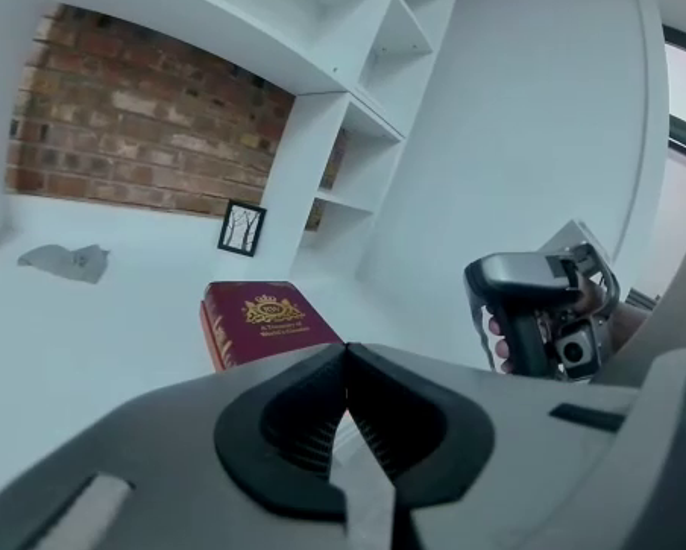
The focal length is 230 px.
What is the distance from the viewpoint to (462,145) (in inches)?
31.18

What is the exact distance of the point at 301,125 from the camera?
0.526 m

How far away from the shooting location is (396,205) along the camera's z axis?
102.2 centimetres

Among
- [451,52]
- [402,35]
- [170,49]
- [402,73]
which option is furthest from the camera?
[451,52]

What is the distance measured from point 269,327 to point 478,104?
1100mm

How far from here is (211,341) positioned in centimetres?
30.9

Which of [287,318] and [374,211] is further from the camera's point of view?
[374,211]

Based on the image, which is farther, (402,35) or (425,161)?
(425,161)

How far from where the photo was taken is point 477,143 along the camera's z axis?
75.0cm

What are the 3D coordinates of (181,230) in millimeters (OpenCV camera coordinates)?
(-442, -108, 542)

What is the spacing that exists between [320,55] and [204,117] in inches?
14.46

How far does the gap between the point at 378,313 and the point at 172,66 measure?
864mm

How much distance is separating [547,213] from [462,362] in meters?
0.656

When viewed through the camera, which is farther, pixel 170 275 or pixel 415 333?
pixel 415 333

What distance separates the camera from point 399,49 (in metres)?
0.542

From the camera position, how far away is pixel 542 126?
1.882 feet

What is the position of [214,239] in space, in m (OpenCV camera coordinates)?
(-0.380, -0.096, 0.621)

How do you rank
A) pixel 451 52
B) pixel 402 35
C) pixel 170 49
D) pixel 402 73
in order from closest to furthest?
pixel 170 49 → pixel 402 35 → pixel 402 73 → pixel 451 52

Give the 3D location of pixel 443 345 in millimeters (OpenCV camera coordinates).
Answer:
(420, 307, 929)

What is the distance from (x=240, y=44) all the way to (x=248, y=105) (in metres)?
0.252

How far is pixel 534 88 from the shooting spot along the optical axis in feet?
1.803

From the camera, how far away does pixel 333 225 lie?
831 mm

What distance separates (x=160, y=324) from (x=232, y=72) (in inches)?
25.69
